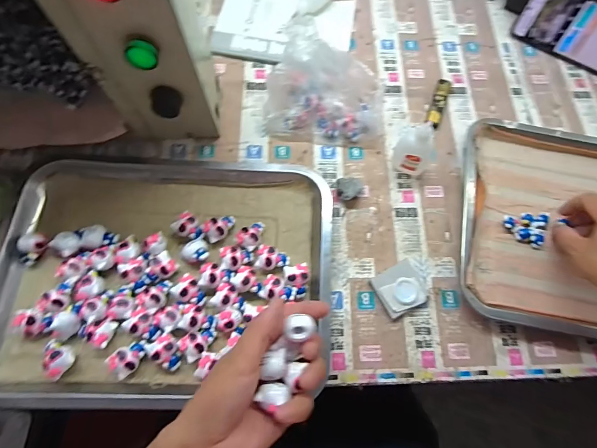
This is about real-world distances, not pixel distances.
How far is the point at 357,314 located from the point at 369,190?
0.504 ft

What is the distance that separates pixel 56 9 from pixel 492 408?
3.751 ft

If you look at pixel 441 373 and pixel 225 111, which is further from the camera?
pixel 225 111

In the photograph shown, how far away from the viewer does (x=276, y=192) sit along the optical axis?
1.414 ft

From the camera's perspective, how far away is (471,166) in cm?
42.6

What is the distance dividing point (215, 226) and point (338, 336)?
17.9 cm

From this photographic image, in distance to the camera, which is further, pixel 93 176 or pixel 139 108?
pixel 93 176

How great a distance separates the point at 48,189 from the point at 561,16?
71.3cm

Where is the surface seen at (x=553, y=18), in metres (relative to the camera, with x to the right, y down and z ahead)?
(0.371, -0.298, 0.486)

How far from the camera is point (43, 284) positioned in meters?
0.406

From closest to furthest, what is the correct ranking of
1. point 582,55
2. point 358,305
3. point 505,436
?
point 358,305, point 582,55, point 505,436

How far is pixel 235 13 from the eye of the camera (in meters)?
0.525

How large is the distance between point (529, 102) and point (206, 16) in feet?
1.600

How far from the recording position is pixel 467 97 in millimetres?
485

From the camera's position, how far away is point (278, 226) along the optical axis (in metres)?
0.415

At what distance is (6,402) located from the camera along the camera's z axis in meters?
0.347

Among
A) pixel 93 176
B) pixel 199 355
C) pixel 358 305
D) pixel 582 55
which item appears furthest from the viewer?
pixel 582 55

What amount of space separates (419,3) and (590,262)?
454mm

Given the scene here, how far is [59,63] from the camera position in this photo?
468 millimetres

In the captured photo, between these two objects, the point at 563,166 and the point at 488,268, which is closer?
the point at 488,268

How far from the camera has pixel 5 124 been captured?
1.511 feet

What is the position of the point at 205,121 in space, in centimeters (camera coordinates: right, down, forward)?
(-10.8, -12.1, 42.3)

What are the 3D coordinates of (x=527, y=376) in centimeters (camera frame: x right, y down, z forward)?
(24.1, 16.0, 35.6)
